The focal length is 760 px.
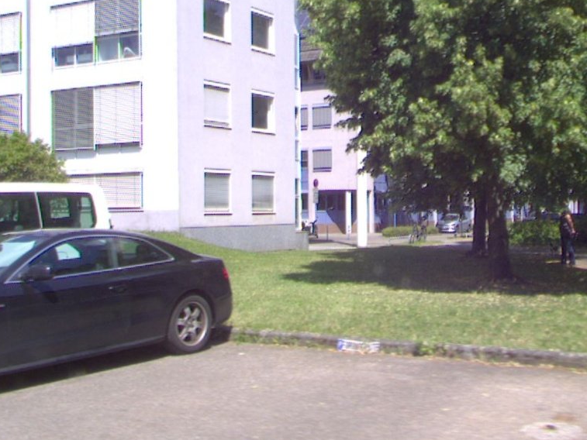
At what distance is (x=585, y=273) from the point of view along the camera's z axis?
1682 centimetres

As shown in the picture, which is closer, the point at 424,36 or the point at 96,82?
the point at 424,36

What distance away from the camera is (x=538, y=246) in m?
27.7

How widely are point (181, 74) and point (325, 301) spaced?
53.2 feet

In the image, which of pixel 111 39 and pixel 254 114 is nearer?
pixel 111 39

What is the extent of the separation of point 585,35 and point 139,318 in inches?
331

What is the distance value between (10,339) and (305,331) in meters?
3.39

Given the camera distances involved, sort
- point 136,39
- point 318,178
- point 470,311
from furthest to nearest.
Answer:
point 318,178, point 136,39, point 470,311

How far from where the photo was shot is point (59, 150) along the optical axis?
29591 millimetres

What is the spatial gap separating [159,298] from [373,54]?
7.65 meters

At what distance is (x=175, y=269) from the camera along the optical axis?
841 centimetres

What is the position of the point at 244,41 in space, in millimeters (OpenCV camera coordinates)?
(-1840, -6605, 29272)

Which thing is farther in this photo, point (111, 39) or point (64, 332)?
point (111, 39)

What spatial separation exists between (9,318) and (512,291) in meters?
9.38

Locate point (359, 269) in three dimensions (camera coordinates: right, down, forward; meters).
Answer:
(1.71, 1.21, 19.49)

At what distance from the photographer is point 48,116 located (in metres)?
29.7

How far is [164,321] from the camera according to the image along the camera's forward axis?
8.07 m

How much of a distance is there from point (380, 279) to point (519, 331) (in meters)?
7.73

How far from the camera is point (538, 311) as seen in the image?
1052 centimetres

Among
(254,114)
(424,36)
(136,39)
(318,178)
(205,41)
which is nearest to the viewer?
(424,36)

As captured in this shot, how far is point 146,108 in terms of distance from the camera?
27244 mm

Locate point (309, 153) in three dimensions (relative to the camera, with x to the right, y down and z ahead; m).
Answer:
(1.20, -4.64, 55.50)

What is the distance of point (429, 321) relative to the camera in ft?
32.2
